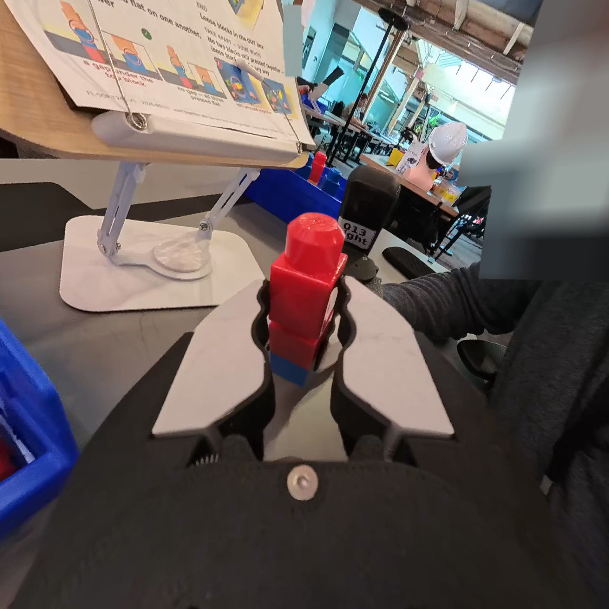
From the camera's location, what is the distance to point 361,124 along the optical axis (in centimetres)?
478.6

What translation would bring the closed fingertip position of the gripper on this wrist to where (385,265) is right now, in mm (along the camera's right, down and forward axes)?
(199, -84, 486)

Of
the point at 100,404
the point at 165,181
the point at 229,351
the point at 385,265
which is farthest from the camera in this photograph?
the point at 385,265

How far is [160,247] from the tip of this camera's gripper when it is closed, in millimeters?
270

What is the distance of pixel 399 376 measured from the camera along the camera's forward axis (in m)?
0.075

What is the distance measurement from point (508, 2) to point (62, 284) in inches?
188.39

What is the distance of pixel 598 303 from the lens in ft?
0.831

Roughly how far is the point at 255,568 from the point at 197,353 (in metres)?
0.057

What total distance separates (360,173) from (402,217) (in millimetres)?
2112

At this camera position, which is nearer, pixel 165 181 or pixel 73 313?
pixel 73 313

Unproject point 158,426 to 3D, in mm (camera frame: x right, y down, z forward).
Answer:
(-35, 30, 62)

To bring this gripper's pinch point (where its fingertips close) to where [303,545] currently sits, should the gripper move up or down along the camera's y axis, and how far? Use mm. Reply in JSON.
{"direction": "down", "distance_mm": 50}

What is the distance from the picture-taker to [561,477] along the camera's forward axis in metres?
0.245

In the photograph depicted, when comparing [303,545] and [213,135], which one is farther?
[213,135]

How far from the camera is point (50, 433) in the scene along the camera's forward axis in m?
0.124

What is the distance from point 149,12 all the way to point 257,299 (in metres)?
0.234

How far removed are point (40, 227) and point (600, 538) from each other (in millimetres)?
611

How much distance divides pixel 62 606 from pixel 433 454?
0.221 ft

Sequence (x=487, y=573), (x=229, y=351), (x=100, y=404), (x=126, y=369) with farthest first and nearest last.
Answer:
(x=126, y=369) > (x=100, y=404) > (x=229, y=351) > (x=487, y=573)

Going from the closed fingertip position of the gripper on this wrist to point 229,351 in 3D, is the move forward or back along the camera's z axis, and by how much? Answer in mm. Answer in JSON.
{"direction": "back", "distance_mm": 59}

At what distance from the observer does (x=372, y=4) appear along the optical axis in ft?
16.345

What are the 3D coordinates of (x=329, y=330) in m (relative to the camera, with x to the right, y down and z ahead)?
(0.019, 0.020, 0.193)

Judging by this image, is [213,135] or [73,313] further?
[73,313]

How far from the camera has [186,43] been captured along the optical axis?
0.204m

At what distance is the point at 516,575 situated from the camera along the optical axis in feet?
0.128

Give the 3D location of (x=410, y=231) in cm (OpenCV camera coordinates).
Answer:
(92.3, -63.6, 222.3)

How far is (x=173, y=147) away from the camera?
185 millimetres
